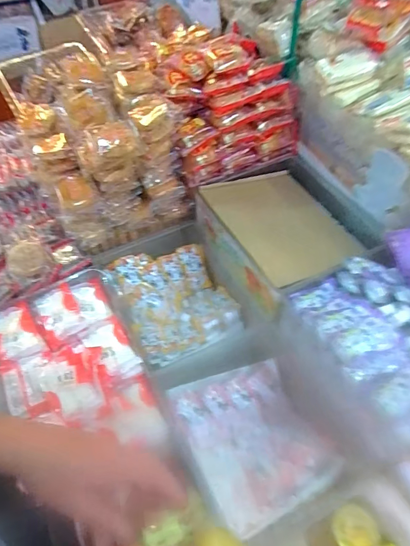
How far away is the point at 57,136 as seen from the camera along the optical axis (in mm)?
793

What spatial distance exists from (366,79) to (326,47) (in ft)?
0.326

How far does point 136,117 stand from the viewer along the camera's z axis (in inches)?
28.82

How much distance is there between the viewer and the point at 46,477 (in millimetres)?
338

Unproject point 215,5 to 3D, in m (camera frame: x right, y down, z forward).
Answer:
(0.019, -0.600, 0.921)

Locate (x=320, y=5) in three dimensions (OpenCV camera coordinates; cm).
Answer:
(20.3, -47.6, 74.4)

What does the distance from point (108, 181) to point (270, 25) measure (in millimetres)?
441

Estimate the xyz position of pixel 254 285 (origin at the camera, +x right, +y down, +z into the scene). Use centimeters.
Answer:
(10.3, 3.0, 82.8)

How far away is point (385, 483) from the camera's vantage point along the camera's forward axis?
1.868 ft

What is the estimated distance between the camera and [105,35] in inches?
40.68

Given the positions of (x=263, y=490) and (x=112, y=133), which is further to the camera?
(x=112, y=133)

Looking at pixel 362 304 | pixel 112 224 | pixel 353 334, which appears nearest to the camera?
pixel 353 334

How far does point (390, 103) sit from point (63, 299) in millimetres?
671

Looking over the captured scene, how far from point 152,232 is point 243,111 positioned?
0.303 m

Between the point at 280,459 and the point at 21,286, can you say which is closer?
the point at 280,459

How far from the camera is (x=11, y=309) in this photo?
27.67 inches

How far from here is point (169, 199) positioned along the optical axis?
0.817m

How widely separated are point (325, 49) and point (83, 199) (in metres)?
0.526

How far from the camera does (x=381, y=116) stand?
27.13 inches

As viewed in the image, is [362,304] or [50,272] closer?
[362,304]

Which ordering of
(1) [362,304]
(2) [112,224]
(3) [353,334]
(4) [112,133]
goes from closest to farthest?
(3) [353,334] < (1) [362,304] < (4) [112,133] < (2) [112,224]

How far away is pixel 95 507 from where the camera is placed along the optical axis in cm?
33.8

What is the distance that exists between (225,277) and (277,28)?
0.497m
